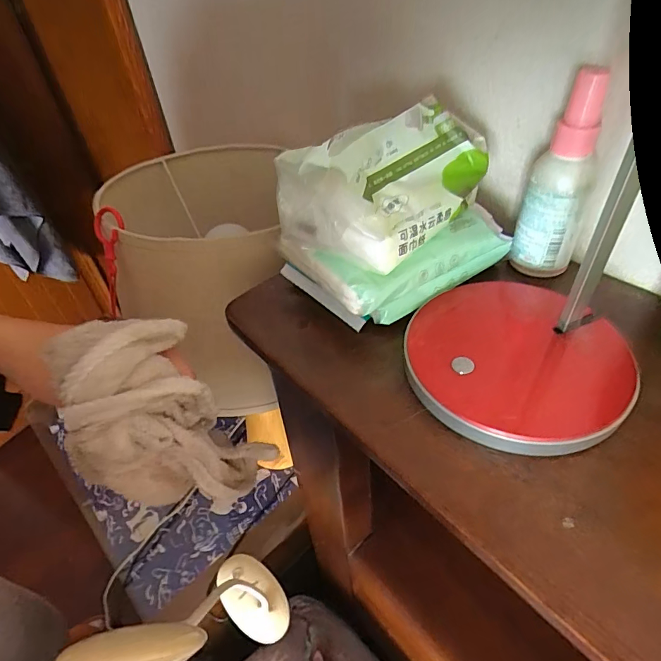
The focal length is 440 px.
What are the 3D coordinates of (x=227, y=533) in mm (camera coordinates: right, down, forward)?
(-160, 314, 674)

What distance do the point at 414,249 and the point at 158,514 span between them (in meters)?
0.64

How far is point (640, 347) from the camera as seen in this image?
0.958 feet

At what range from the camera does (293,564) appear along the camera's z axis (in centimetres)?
83.3

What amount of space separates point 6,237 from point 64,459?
0.74 metres

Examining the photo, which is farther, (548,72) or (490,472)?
(548,72)

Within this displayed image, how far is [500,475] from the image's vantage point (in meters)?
0.23

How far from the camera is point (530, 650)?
481 millimetres

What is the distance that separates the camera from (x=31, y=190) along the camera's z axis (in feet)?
4.71

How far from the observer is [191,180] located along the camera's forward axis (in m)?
0.57

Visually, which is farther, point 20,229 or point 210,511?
point 20,229

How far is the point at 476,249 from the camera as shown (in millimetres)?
311

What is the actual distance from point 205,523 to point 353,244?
58.8 centimetres

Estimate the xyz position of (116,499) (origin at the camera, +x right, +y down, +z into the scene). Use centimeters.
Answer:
(-35.6, 28.2, 72.5)

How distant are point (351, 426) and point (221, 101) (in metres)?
1.05

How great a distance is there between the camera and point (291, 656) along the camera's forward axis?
2.070ft

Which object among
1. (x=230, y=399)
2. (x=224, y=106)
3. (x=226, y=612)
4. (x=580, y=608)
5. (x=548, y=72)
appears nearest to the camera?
(x=580, y=608)

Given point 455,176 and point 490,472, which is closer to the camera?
point 490,472

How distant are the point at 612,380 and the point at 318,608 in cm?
64.1

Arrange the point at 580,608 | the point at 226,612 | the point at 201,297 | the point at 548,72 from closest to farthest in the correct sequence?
the point at 580,608 → the point at 548,72 → the point at 201,297 → the point at 226,612

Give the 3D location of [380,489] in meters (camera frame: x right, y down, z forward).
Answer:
(0.068, 0.215, 0.588)

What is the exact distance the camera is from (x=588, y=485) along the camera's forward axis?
21.9cm

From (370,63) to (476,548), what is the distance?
1.417 ft
